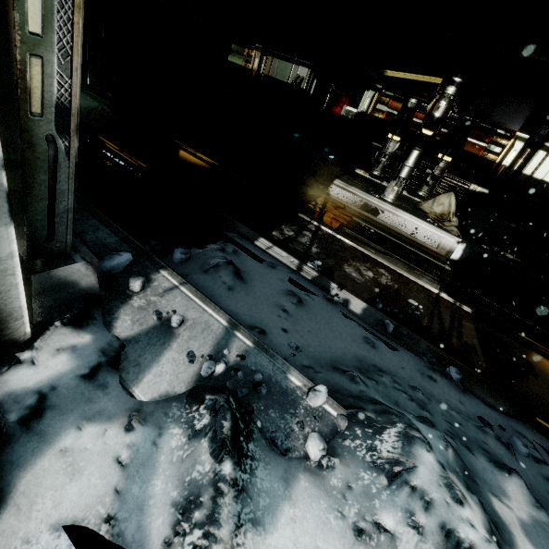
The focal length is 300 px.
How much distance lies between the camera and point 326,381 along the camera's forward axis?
2.10 m

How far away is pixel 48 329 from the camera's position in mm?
1395

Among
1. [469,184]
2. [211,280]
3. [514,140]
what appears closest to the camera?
[211,280]

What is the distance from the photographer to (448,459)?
1465 mm

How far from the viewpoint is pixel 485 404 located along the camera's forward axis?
2.83 m

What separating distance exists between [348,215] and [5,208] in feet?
18.1

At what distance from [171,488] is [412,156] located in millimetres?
6701

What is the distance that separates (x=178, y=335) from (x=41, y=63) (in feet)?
4.44

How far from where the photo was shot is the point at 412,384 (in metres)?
2.60

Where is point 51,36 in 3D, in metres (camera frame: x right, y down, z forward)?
(-0.68, -0.73, 0.87)

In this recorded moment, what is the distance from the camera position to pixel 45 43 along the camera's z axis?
34.3 inches

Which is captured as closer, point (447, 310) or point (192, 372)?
point (192, 372)

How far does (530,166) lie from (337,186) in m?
3.99

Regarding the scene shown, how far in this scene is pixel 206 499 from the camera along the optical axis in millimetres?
1033

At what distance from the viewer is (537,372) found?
11.9ft

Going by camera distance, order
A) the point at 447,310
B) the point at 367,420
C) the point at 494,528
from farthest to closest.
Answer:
1. the point at 447,310
2. the point at 367,420
3. the point at 494,528

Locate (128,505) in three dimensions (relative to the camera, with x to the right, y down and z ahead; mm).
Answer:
(-518, 813, 1055)

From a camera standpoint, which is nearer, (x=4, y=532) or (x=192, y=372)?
(x=4, y=532)

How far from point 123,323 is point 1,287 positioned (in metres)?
0.61

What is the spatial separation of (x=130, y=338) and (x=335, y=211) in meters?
4.87

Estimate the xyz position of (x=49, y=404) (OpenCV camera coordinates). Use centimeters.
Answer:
(-89, 51, 116)

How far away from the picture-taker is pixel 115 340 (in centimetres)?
158

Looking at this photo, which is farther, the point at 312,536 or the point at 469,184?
the point at 469,184
